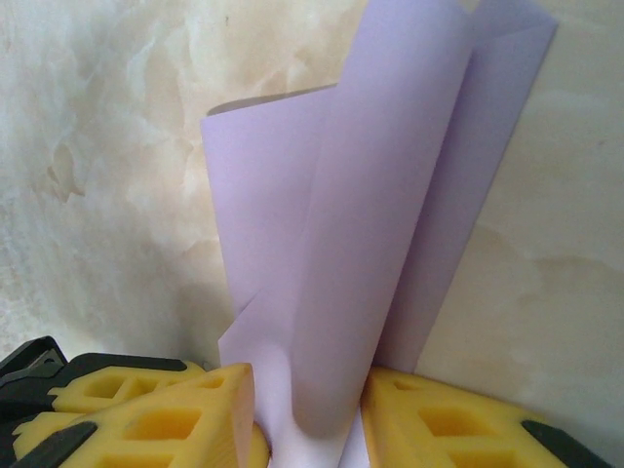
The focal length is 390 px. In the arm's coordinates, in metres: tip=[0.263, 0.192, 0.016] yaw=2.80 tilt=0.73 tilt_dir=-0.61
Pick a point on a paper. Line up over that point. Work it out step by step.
Paper: at (322, 175)
Going straight down, the gripper lands at: (314, 383)
Offset right in the picture ≈ 0.007 m
Offset up in the picture ≈ 0.051 m
Picture right, in the arm's axes = (cos(yaw), sin(yaw)) = (cos(2.80), sin(2.80)) = (-0.942, 0.335)
Picture up, in the arm's axes = (-sin(yaw), cos(yaw)) = (-0.335, -0.942)
Move = offset right * picture right + offset up * picture up = 0.007 * (-0.942, 0.335) + 0.051 * (-0.335, -0.942) = (-0.024, -0.046) m
New position = tip + move = (0.263, 0.192) + (-0.024, -0.046) = (0.239, 0.146) m
Distance to move = sqrt((-0.024)^2 + (-0.046)^2) = 0.052 m
Already lined up (within 0.02 m)? 0.052 >= 0.02, so no
